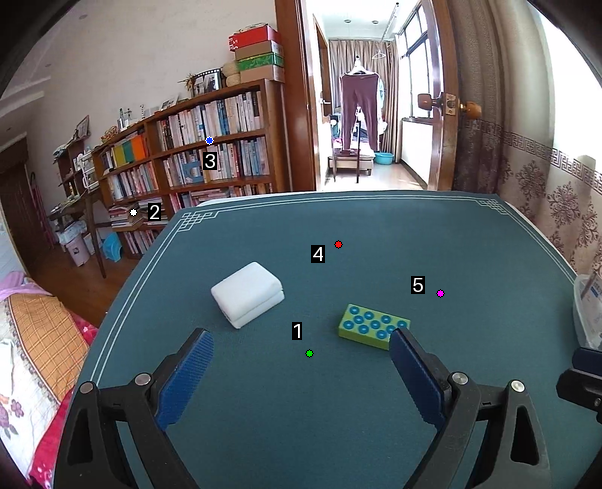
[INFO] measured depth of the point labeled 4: 31.2 centimeters
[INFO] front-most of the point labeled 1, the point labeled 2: the point labeled 1
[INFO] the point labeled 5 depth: 22.8 centimeters
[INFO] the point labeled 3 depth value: 106.4 centimeters
